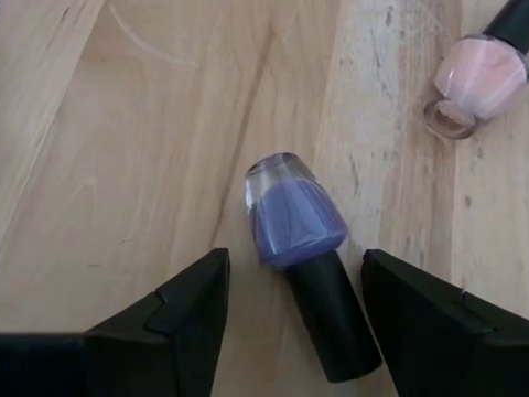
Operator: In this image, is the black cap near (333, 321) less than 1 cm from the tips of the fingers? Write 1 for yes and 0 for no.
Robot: 0
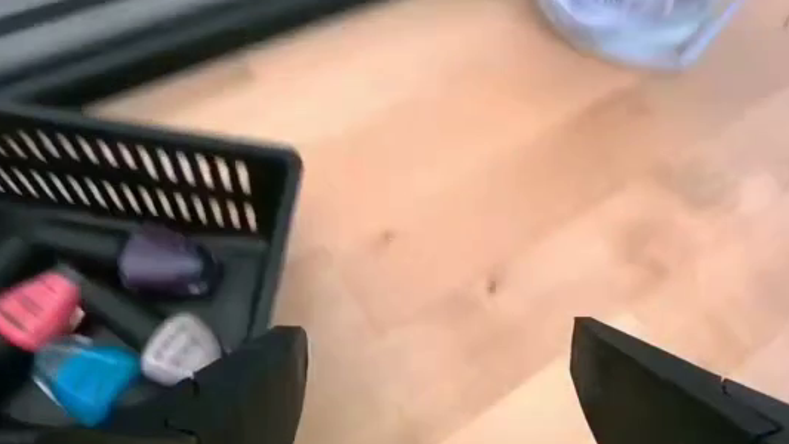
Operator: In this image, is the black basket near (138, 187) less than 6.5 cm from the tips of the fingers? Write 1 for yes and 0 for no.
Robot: 0
